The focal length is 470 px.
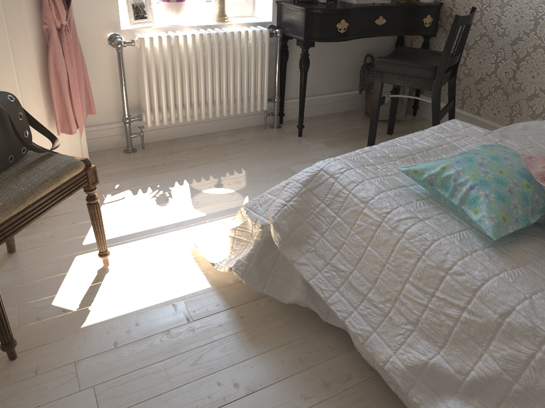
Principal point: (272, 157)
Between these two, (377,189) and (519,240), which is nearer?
(519,240)

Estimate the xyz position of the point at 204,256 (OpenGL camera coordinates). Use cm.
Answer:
(-26, -38, -180)

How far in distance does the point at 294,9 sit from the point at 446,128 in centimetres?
139

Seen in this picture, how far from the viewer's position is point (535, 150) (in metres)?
1.57

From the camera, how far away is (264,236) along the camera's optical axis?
158 cm

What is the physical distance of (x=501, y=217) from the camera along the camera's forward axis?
3.73 ft

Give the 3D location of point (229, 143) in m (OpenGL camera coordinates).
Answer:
(-0.27, 0.09, -2.96)

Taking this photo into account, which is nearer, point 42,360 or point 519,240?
point 519,240

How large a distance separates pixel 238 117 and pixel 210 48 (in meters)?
0.59

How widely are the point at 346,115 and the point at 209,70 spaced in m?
1.20

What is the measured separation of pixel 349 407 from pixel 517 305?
578 mm

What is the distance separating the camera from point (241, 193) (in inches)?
93.5

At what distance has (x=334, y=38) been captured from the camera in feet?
9.14

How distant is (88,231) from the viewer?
79.8 inches

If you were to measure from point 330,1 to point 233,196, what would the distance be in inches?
56.3

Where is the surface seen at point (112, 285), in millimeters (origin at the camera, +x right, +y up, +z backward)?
(-588, -470, -1720)

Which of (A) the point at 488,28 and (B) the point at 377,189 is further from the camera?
(A) the point at 488,28

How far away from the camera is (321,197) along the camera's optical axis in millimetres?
1520

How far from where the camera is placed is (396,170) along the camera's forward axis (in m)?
1.51

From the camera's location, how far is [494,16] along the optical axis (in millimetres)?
2869

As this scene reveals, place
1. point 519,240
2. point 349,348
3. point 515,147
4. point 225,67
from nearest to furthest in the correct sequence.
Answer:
point 519,240 < point 349,348 < point 515,147 < point 225,67

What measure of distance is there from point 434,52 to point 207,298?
201 centimetres

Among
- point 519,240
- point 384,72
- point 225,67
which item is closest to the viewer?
point 519,240
